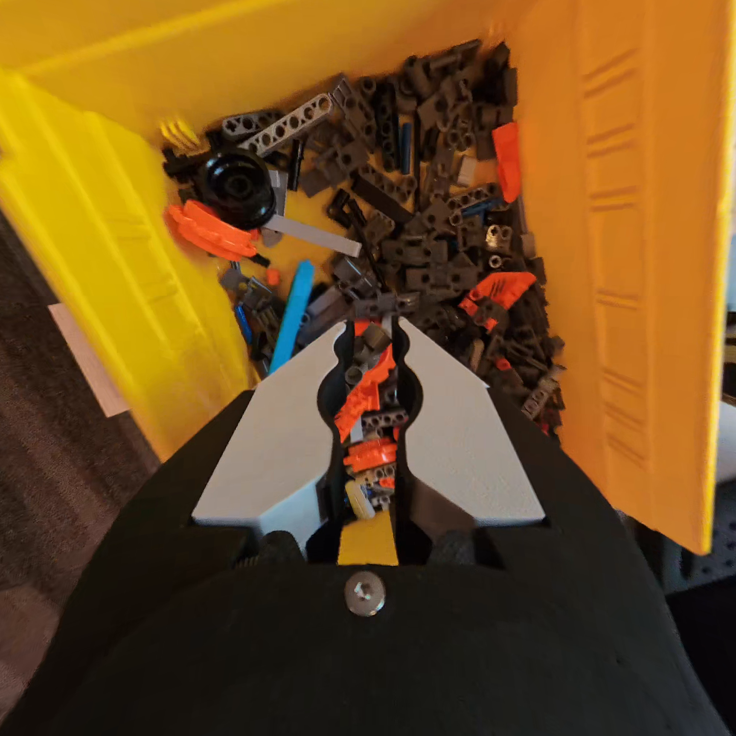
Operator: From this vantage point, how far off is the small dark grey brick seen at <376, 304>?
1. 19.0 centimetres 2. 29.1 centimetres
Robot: 1
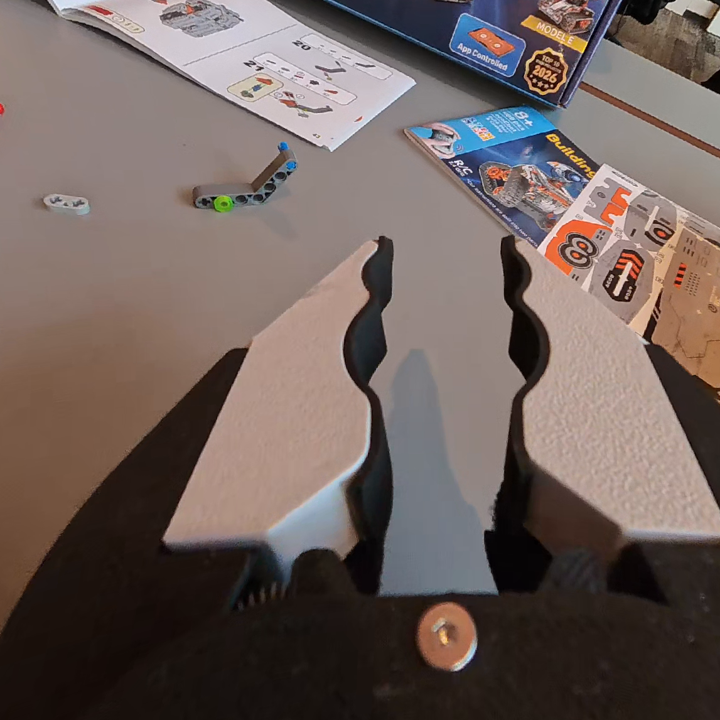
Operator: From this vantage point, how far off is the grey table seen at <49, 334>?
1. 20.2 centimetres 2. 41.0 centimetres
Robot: 1
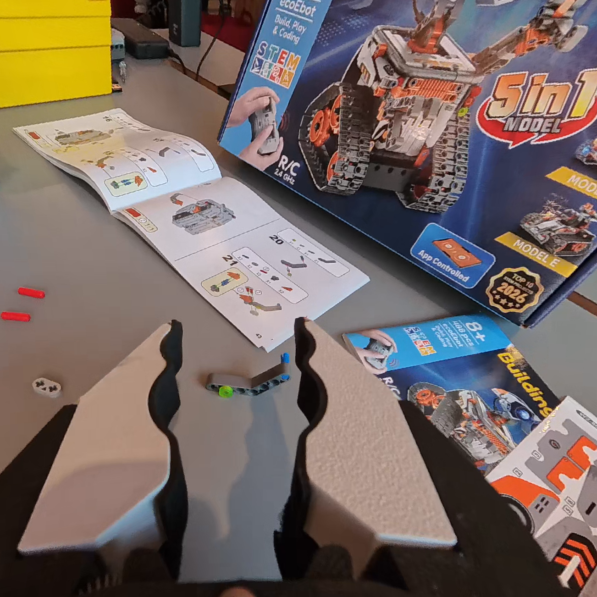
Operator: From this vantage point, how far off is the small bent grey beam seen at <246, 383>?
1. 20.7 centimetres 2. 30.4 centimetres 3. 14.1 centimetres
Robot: 1
